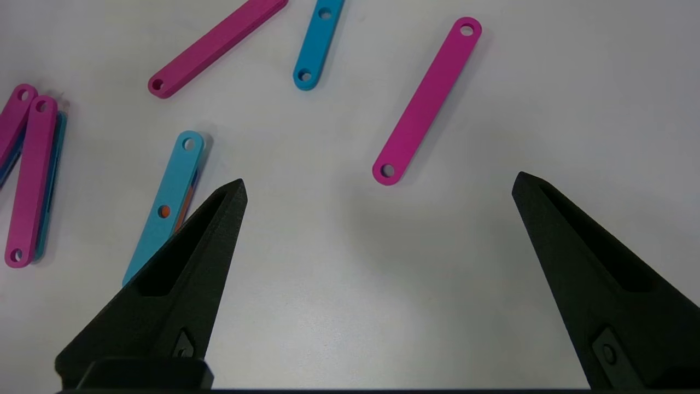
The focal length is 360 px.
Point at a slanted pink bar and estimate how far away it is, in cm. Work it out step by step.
Pixel: (25, 219)
Edge pixels: (17, 267), (46, 96)
Size in the image = √((46 − 17)² + (267 − 96)²) = 173 px
Physical size ≈ 12.8 cm
Depth = focal length × physical size / size in the image = 360 × 12.8 / 173 = 26.6 cm
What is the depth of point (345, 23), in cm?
26.5
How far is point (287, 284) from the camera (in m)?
0.24
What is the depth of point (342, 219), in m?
0.24
